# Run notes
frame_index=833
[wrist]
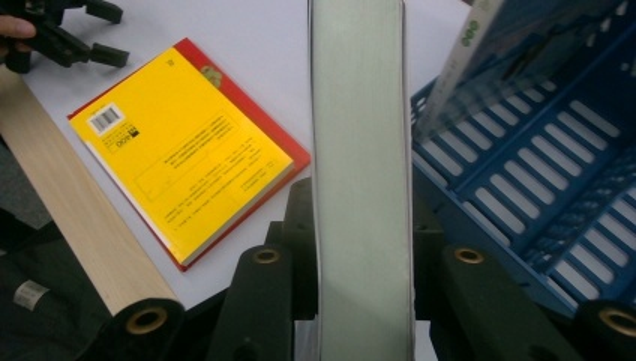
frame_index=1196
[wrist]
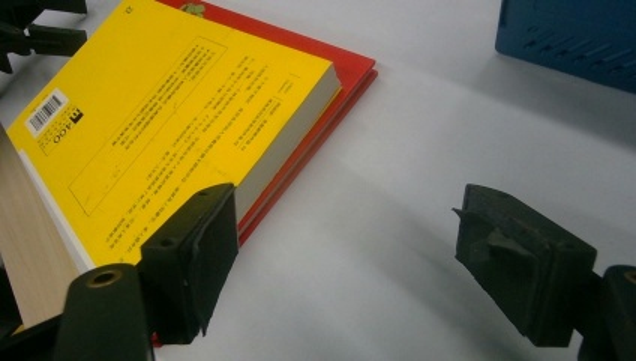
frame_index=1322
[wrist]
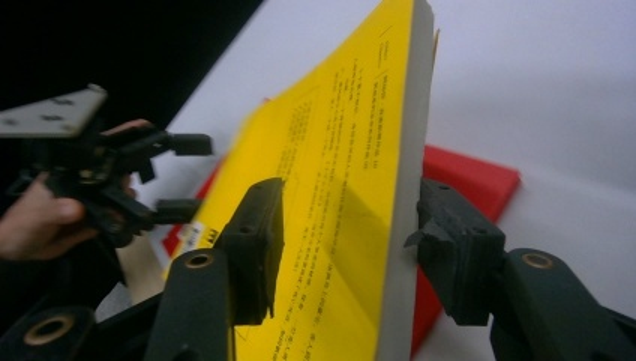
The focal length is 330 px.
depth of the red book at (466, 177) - 0.165 m.
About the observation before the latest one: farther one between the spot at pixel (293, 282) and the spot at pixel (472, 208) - The spot at pixel (293, 282).
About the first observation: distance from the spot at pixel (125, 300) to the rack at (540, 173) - 0.456 m.
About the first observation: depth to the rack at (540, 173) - 0.345 m.
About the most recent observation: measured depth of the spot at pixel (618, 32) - 0.167 m.
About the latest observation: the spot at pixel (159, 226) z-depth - 0.346 m.
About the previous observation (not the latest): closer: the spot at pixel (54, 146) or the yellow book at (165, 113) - The yellow book at (165, 113).
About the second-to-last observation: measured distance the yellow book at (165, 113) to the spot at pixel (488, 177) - 0.166 m.
